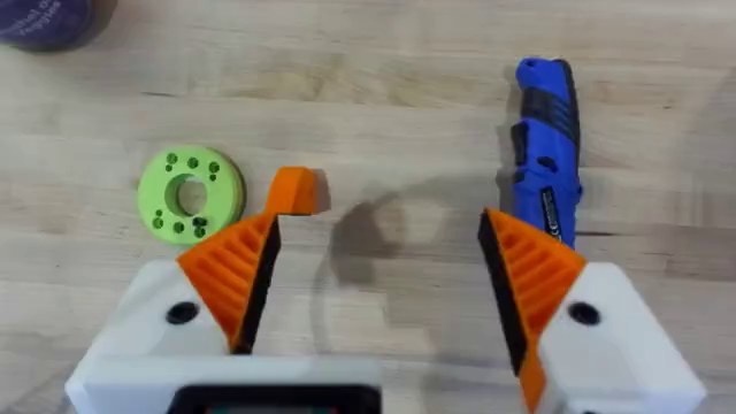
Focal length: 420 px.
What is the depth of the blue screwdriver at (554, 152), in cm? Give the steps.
True span: about 4.8 cm
Endpoints: (516, 153), (579, 152)
Span in the image = sqrt((579 - 516)^2 + (153 - 152)^2) = 63 px
Distance from the camera = focal length * true span / span in the image = 420 * 4.8 / 63 = 32.0 cm
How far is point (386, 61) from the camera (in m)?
0.383
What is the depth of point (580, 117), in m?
0.373
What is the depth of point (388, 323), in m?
0.373
